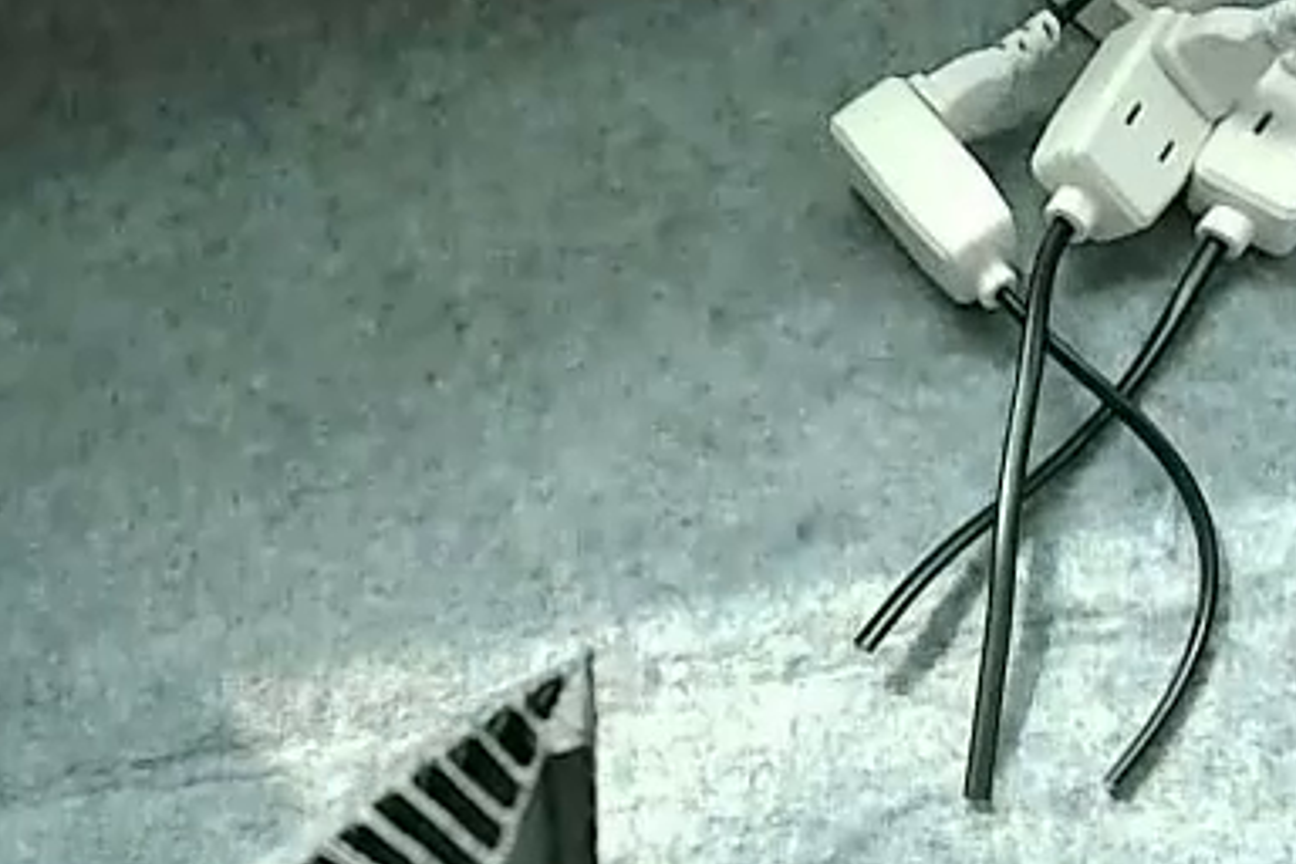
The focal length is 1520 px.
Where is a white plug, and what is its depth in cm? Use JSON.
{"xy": [916, 170], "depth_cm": 34.3}
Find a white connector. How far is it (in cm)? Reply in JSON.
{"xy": [1290, 153], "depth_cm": 33.9}
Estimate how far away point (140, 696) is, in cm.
34.6
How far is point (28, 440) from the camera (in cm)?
38.1
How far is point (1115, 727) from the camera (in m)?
0.31
